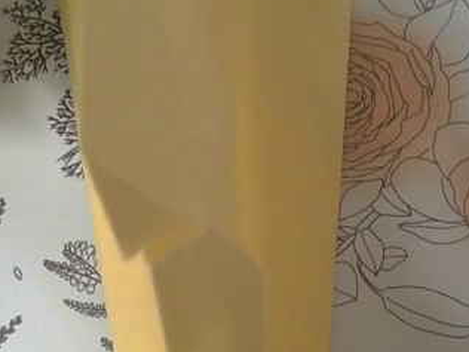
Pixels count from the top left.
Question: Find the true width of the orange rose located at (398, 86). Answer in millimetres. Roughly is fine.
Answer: I'd estimate 22 mm.

